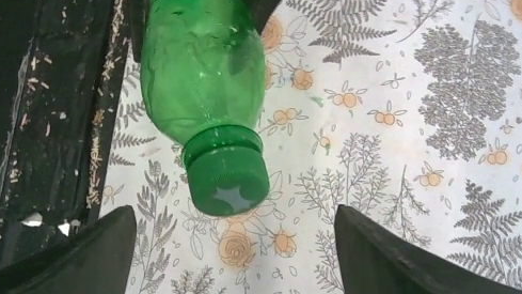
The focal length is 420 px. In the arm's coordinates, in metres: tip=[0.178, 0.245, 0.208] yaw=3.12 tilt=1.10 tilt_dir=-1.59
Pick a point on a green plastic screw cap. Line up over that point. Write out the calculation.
Green plastic screw cap: at (228, 179)
Where the gripper would land: (236, 218)
Gap right in the image ≈ -0.002 m
Gap up in the image ≈ 0.012 m
Image right, in the arm's axes = (cos(yaw), sin(yaw)) = (cos(3.12), sin(3.12)) = (-1.000, 0.022)
Image up, in the arm's axes = (-sin(yaw), cos(yaw)) = (-0.022, -1.000)
Move = gap right × image right + gap up × image up = -0.002 × (-1.000, 0.022) + 0.012 × (-0.022, -1.000) = (0.002, -0.012) m
New position = tip + move = (0.178, 0.245) + (0.002, -0.012) = (0.180, 0.233) m
Distance to move = √(0.002² + (-0.012)²) = 0.012 m
Lined up before moving (within 0.02 m)? 0.012 < 0.02, so yes
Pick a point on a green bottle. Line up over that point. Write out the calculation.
Green bottle: at (202, 76)
Where the gripper would land: (236, 218)
Gap right in the image ≈ -0.013 m
Gap up in the image ≈ 0.055 m
Image right, in the arm's axes = (cos(yaw), sin(yaw)) = (cos(3.12), sin(3.12)) = (-1.000, 0.022)
Image up, in the arm's axes = (-sin(yaw), cos(yaw)) = (-0.022, -1.000)
Move = gap right × image right + gap up × image up = -0.013 × (-1.000, 0.022) + 0.055 × (-0.022, -1.000) = (0.012, -0.055) m
New position = tip + move = (0.178, 0.245) + (0.012, -0.055) = (0.190, 0.190) m
Distance to move = √(0.012² + (-0.055)²) = 0.056 m
Lined up before moving (within 0.02 m)? 0.056 ≥ 0.02, so no
